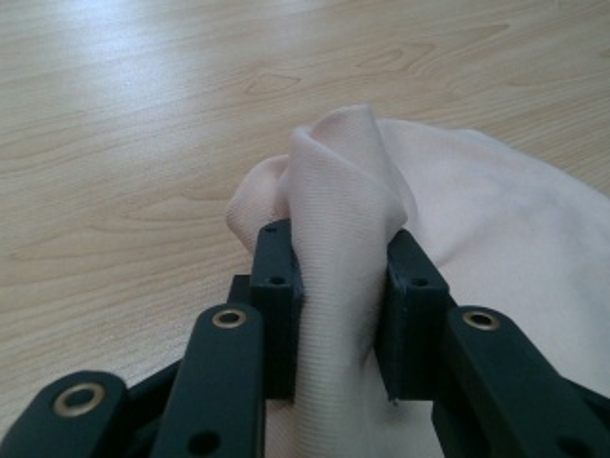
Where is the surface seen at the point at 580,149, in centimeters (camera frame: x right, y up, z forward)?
(14.3, 4.1, 21.6)

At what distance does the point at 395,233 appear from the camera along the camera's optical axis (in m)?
0.098

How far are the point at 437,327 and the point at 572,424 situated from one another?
29 mm

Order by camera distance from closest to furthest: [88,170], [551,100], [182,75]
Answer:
[88,170] < [182,75] < [551,100]

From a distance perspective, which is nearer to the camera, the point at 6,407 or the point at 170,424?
the point at 170,424

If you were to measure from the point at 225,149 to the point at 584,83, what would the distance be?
0.225 meters

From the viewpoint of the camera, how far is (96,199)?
0.158 meters

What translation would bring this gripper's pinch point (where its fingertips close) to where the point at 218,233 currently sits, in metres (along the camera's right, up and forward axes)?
(-0.041, 0.005, 0.044)

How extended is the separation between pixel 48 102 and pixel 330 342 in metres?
0.183

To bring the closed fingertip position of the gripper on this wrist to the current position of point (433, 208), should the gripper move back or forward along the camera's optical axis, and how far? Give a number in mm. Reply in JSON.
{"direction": "forward", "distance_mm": 59}

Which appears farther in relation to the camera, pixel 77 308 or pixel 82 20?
pixel 82 20

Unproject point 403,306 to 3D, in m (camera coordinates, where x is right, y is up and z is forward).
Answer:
(0.018, -0.014, 0.077)

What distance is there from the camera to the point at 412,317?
77 mm

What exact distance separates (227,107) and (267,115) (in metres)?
0.020

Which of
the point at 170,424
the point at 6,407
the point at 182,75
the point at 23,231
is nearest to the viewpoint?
the point at 170,424

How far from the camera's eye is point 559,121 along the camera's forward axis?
22.9 cm

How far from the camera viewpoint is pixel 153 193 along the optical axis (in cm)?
16.4

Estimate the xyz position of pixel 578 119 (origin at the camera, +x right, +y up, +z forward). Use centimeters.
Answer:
(15.2, 6.1, 23.2)

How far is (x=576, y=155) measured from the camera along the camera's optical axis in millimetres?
213

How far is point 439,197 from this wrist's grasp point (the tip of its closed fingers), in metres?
0.081

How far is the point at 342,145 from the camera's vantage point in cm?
10.4

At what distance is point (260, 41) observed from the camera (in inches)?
9.34

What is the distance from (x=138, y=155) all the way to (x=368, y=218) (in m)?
0.123

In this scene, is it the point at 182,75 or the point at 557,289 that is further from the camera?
the point at 182,75

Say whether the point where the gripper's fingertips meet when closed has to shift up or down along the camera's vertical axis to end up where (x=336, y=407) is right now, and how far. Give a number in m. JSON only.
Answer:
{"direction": "down", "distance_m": 0.026}

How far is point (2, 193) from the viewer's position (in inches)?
6.06

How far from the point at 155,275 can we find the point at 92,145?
72 mm
